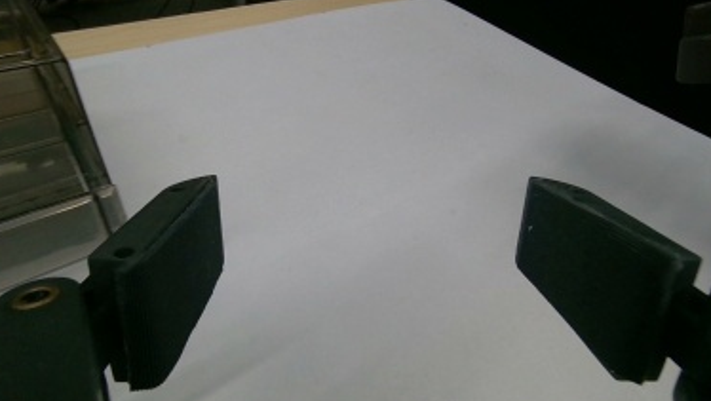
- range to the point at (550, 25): 85.8cm
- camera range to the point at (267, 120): 32.0cm
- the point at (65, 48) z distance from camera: 37.9cm
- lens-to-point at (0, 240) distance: 18.9cm
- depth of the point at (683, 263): 6.9cm
